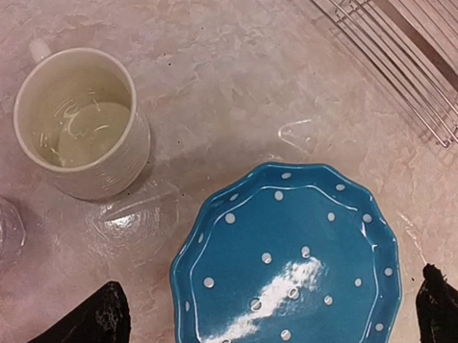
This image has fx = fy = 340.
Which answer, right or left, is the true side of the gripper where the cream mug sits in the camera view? Left
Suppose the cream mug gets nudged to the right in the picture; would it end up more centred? Yes
